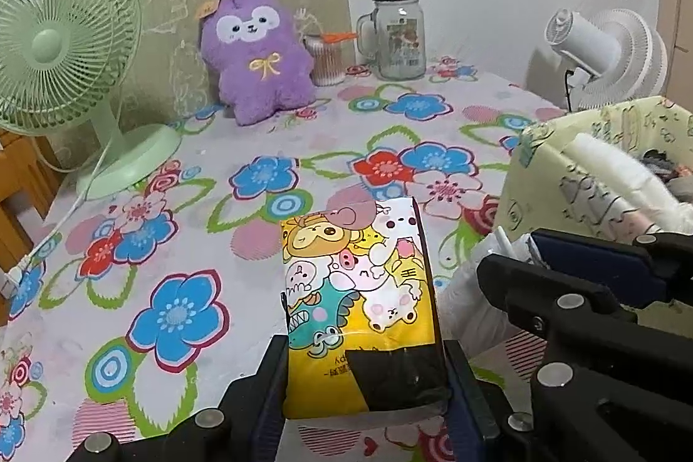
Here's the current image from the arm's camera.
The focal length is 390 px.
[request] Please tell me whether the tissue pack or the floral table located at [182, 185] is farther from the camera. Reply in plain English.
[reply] It's the floral table.
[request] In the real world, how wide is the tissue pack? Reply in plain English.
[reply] Looks like 44 mm.
